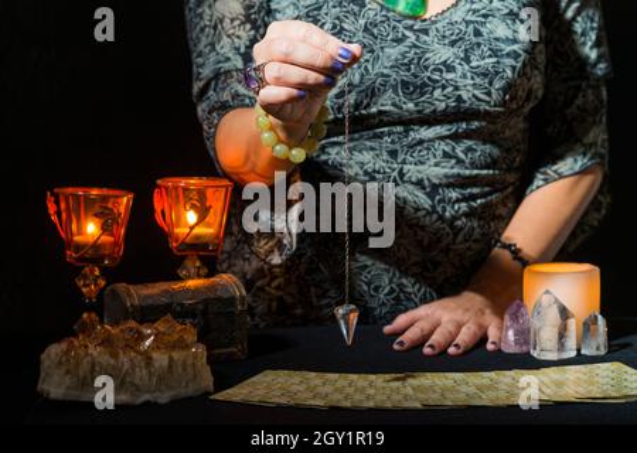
Okay, and how long is the pendulum chain?
(a) 50 centimeters
(b) 13 centimeters
(c) 25 centimeters
(d) 6 centimeters
c
What depth does the camera see the green beaded bracelet at x=283, y=147 at?
(a) 174 centimeters
(b) 81 centimeters
a
What distance is the red glass candle holder at x=91, y=230 from the camera at?
(a) 39 centimeters
(b) 63 centimeters
(c) 102 centimeters
(d) 164 centimeters
d
